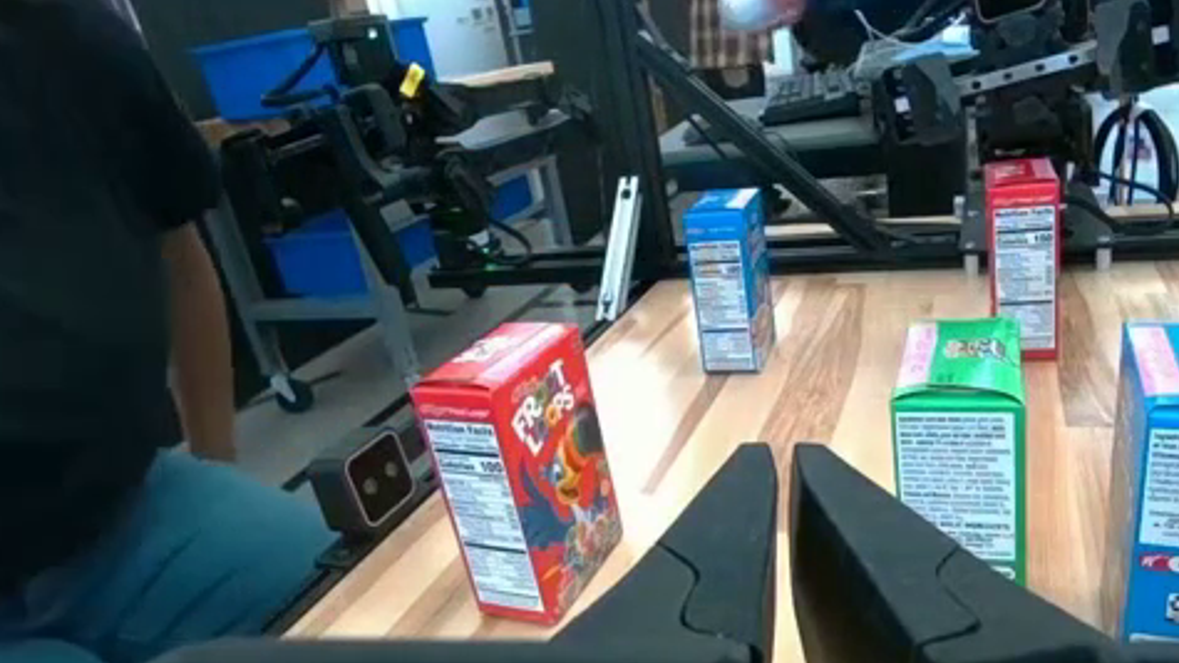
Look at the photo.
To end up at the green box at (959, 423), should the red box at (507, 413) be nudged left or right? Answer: Right.
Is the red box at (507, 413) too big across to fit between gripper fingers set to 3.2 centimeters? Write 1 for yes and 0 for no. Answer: 1
